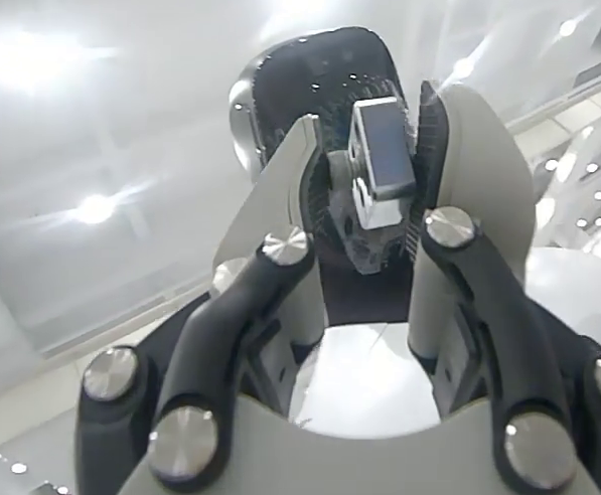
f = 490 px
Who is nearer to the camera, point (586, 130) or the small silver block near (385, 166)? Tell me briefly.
The small silver block near (385, 166) is closer.
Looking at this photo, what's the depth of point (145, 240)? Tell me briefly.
The camera is 4.89 meters from point (145, 240).
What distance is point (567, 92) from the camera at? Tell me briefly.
I'd say 5.57 meters.
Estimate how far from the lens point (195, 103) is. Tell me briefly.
I'd estimate 3.99 meters.
